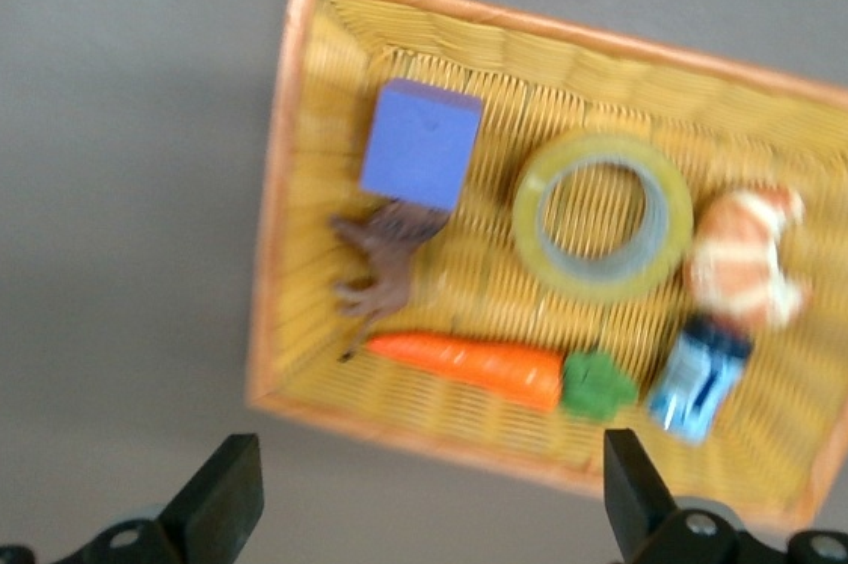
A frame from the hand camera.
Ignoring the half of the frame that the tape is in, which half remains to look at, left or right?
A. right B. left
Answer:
B. left
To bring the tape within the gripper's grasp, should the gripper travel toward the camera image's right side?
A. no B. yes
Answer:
B. yes
